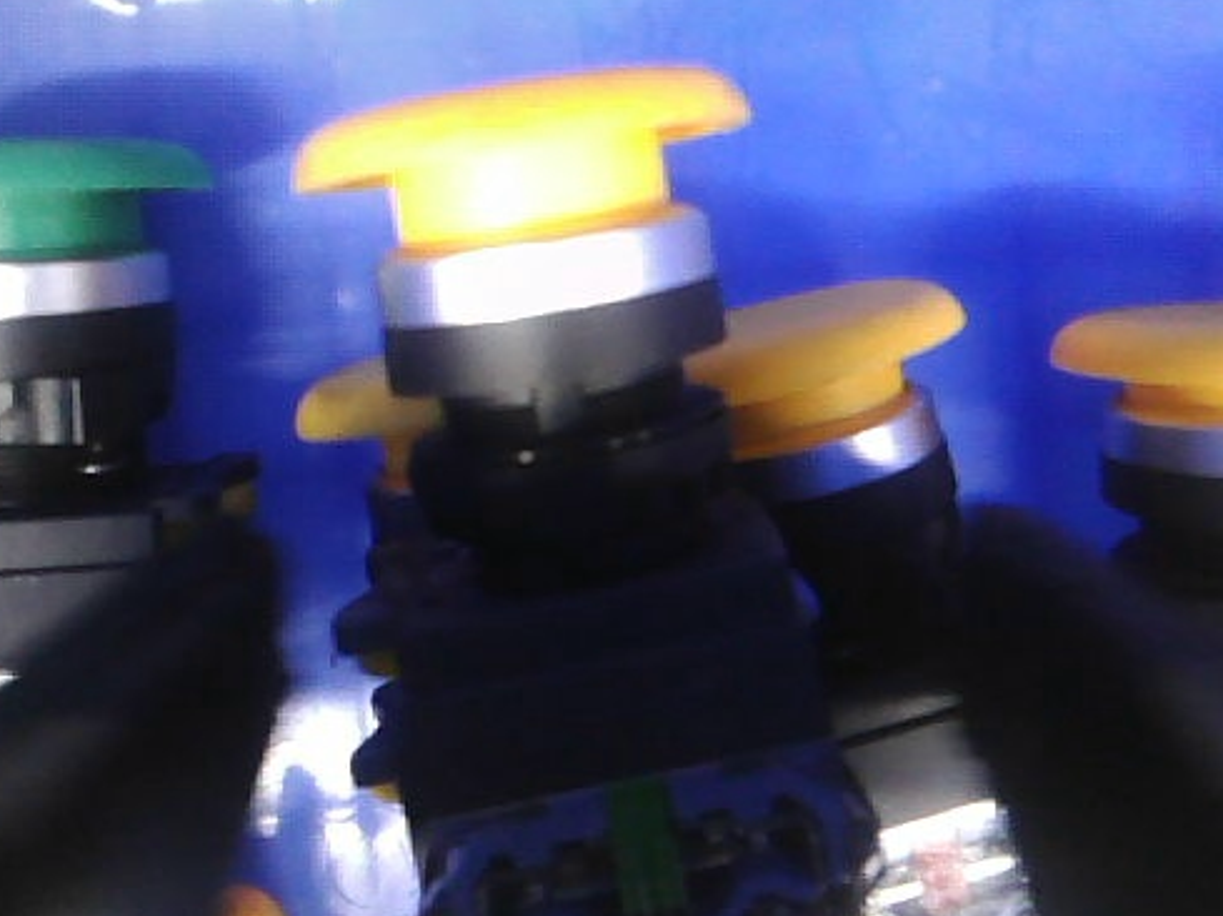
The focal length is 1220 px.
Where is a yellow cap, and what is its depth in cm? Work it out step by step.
Position in the image: (538, 156)
Edge pixels: (512, 84), (537, 237)
Span in the image = sqrt((537 - 512)^2 + (237 - 84)^2) = 155 px
Physical span: about 1.2 cm
Depth = focal length * physical span / span in the image = 1220 * 1.2 / 155 = 9.4 cm
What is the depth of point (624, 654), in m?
0.098
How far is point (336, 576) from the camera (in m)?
0.153
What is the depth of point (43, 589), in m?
0.126
